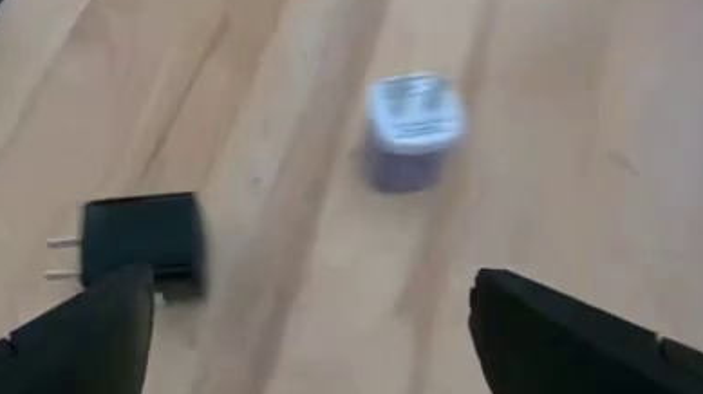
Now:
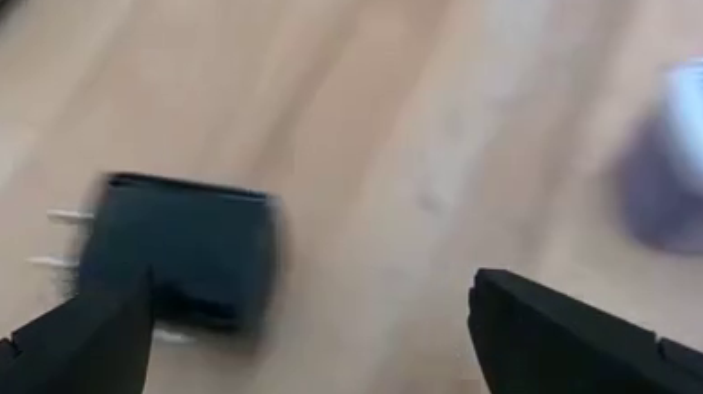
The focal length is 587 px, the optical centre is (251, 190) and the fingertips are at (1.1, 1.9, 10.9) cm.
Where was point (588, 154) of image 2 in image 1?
[348, 142]
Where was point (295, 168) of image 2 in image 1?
[166, 172]
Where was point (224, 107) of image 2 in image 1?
[117, 138]
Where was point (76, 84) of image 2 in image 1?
[8, 131]
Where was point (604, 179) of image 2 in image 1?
[357, 155]
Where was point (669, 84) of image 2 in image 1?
[368, 94]
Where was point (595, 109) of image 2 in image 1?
[350, 114]
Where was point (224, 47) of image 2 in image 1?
[112, 98]
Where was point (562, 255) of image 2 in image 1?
[336, 204]
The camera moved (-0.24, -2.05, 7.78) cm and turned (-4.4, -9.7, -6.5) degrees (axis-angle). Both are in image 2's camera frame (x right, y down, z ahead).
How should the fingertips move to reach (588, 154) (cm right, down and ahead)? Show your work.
Same point in image 1: (348, 142)
Lens distortion: small
Corrected for the turn = (348, 142) rotated by (4.4, 9.7, 6.5) degrees = (463, 111)
Disparity in x = 463 − 588 = -125 px
Pixels from centre = 463 − 251 = 212 px
Depth = (focal length × move right − pixels from centre × move ahead) ÷ disparity = (587 × (-0.24) − 212 × 7.78) ÷ (-125) = (-140.88 − 1649.36) ÷ (-125) = -1790.24 ÷ (-125) = 14.3 cm
Right of the camera = (x − centre x) × depth ÷ focal length = (588 − 251) × 14.3 ÷ 587 = 8.2 cm
Down from the camera = (y − centre y) × depth ÷ focal length = (154 − 190) × 14.3 ÷ 587 = -0.9 cm
Offset = (right, down, depth) − fingertips = (8.2, -0.9, 14.3) − (1.1, 1.9, 10.9) = (7.1, -2.8, 3.4) cm
Would the fingertips close on that exact spot? no
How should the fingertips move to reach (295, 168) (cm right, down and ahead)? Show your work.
Same point in image 1: (166, 172)
Lens distortion: small
Corrected for the turn = (166, 172) rotated by (4.4, 9.7, 6.5) degrees = (271, 123)
Disparity in y = 123 − 168 = -45 px
Pixels from centre = 123 − 190 = -67 px
Depth = (focal length × move down − pixels from centre × move ahead) ÷ disparity = (587 × (-2.05) − (-67) × 7.78) ÷ (-45) = (-1203.35 − (-521.26)) ÷ (-45) = -682.09 ÷ (-45) = 15.2 cm
Right of the camera = (x − centre x) × depth ÷ focal length = (295 − 251) × 15.2 ÷ 587 = 1.1 cm
Down from the camera = (y − centre y) × depth ÷ focal length = (168 − 190) × 15.2 ÷ 587 = -0.6 cm
Offset = (right, down, depth) − fingertips = (1.1, -0.6, 15.2) − (1.1, 1.9, 10.9) = (0.0, -2.5, 4.3) cm
Would the fingertips close on that exact spot? no
